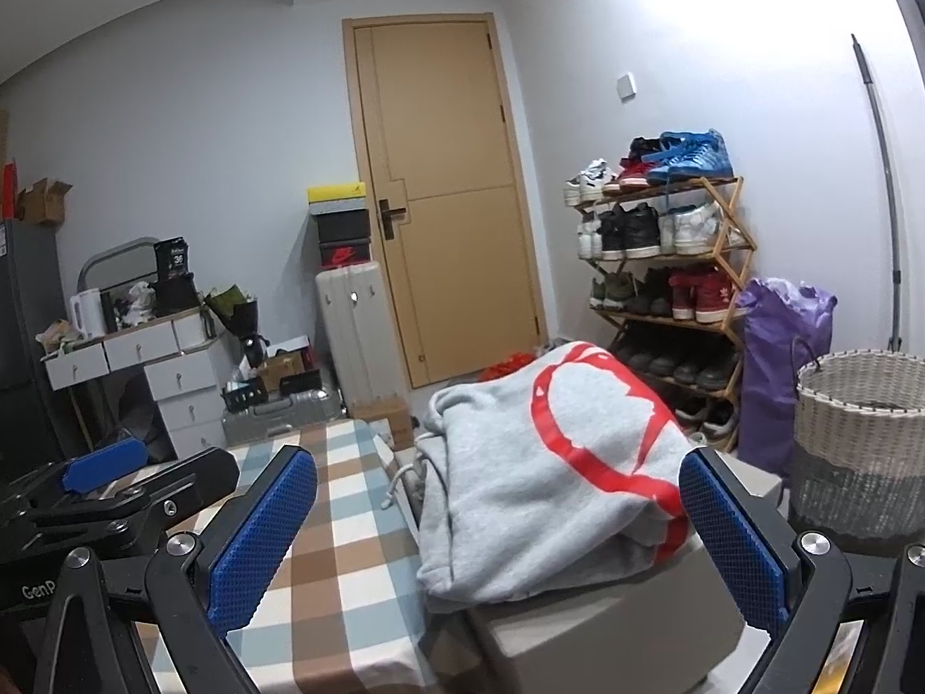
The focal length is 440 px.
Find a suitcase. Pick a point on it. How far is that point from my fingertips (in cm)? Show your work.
Where the fingertips would meet: pixel (506, 443), depth ≈ 12.9 cm
Suitcase: pixel (356, 313), depth ≈ 156.6 cm
Ahead = object depth - fingertip depth = 156.6 - 12.9 = 143.7 cm
Right of the fingertips ≈ -54.9 cm
Down from the fingertips ≈ -7.6 cm
Total distance = √(ahead² + right² + down²) = √(143.7² + (-54.9)² + (-7.6)²) = 154.0 cm
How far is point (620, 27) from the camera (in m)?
1.272
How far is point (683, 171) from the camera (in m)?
0.958
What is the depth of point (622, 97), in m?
1.404
